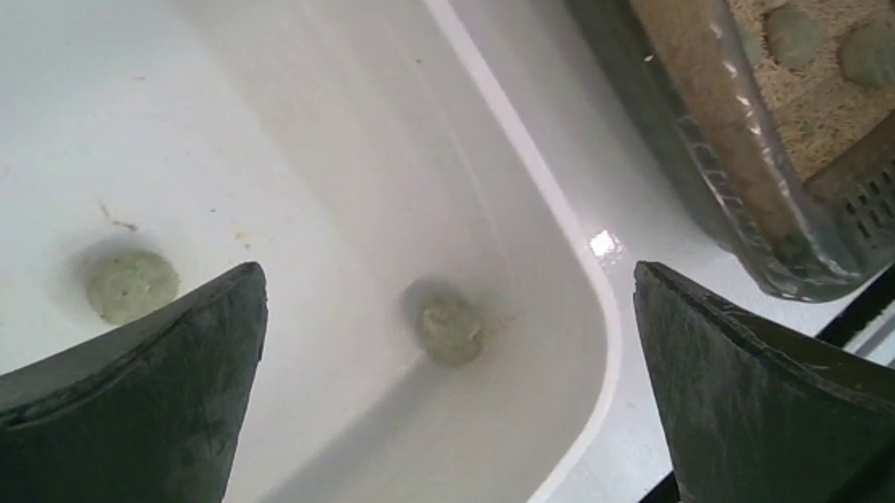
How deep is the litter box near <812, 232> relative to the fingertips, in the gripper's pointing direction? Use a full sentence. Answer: Ignoring sideways offset, the litter box near <812, 232> is ahead of the fingertips along the gripper's pointing direction by 9.1 centimetres.
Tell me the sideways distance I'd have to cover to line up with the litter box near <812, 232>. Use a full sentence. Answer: The left/right displacement of the litter box near <812, 232> relative to the tool tip is 16.7 centimetres to the right.
